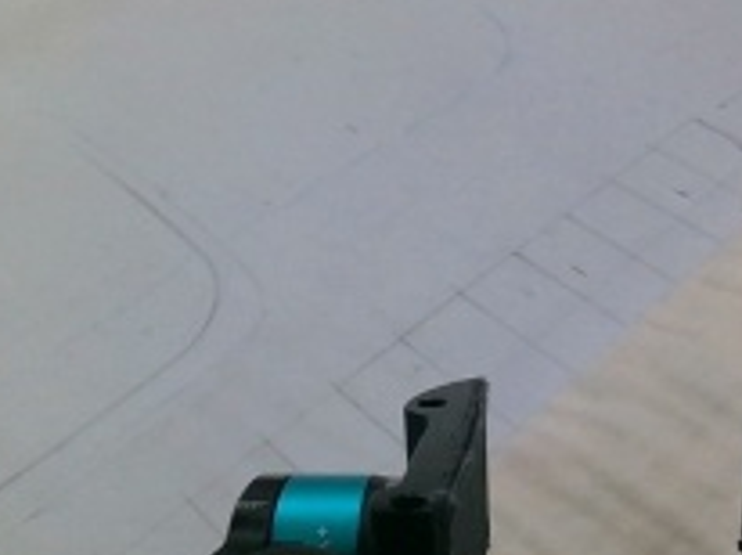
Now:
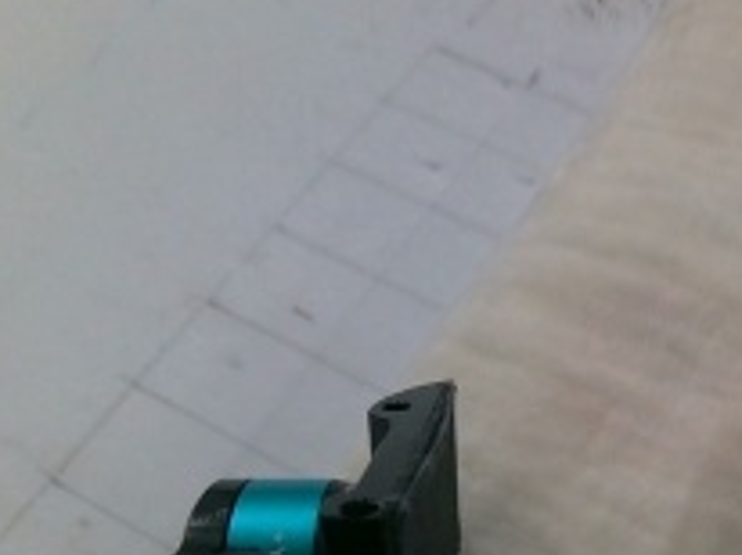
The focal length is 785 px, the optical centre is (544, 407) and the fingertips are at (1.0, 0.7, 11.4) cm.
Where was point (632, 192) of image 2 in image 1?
out of view
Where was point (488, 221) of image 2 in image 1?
[716, 232]
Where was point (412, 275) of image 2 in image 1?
[657, 260]
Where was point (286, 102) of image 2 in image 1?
[583, 141]
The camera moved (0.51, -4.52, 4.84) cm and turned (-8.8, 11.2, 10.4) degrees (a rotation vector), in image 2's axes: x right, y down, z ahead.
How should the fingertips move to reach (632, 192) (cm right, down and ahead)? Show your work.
Match in image 1: out of view, so can't triangulate
Estimated depth ≈ 16.1 cm
Right of the camera = (x - centre x) · depth / focal length = (632 - 544) · 16.1 / 785 = 1.8 cm
Down from the camera = (y - centre y) · depth / focal length = (192 - 407) · 16.1 / 785 = -4.4 cm
From the fingertips = (right, down, depth) - fingertips = (1.8, -4.4, 16.1) - (1.0, 0.7, 11.4) = (0.8, -5.1, 4.7) cm
Would closing now pinch that exact spot? no
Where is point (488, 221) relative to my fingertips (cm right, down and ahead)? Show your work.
Match in image 1: (716, 232)
Lens distortion: small
Corrected for the turn = (716, 232) rotated by (8.8, -11.2, -10.4) degrees = (519, 90)
Shift in y = 90 - 221 = -131 px
Pixels from centre = 90 - 407 = -317 px
Depth = (focal length · move down - pixels from centre · move ahead) / shift = (785 · (-4.52) - (-317) · 4.84) / (-131) = (-3548.2 - (-1534.28)) / (-131) = -2013.92 / (-131) = 15.4 cm
Right of the camera = (x - centre x) · depth / focal length = (488 - 544) · 15.4 / 785 = -1.1 cm
Down from the camera = (y - centre y) · depth / focal length = (221 - 407) · 15.4 / 785 = -3.6 cm
From the fingertips = (right, down, depth) - fingertips = (-1.1, -3.6, 15.4) - (1.0, 0.7, 11.4) = (-2.1, -4.3, 4.0) cm
Would closing now pinch that exact spot? no
